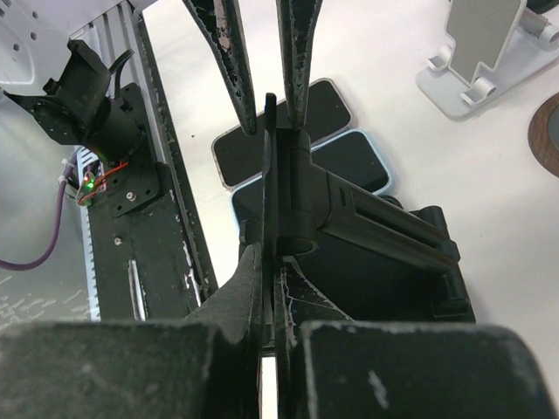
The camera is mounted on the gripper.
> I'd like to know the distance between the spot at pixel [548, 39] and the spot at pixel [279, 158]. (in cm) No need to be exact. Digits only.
33
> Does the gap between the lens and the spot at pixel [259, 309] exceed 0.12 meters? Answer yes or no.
no
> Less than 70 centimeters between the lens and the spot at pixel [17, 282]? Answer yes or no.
yes
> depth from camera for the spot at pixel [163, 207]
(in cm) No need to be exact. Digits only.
42
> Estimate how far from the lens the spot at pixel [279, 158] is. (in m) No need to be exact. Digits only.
0.13
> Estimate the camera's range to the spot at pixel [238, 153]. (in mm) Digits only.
405
